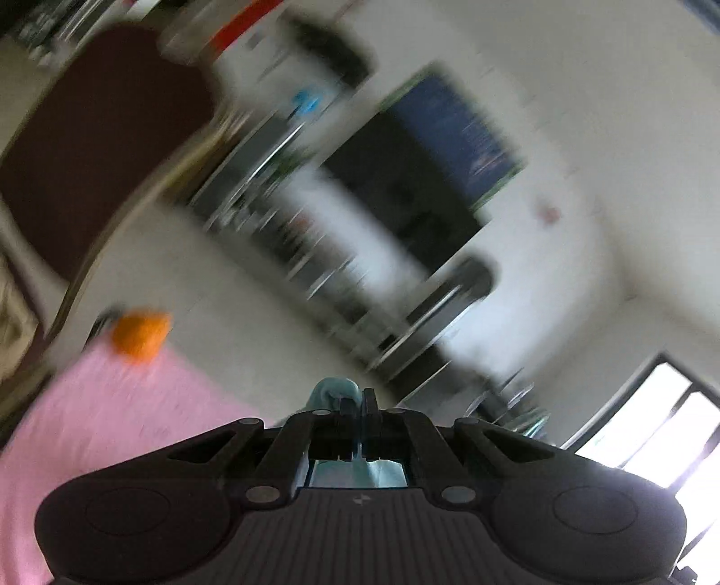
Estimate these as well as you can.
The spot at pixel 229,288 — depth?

6 ft

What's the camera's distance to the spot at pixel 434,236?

8 ft

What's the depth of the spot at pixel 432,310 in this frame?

8 ft

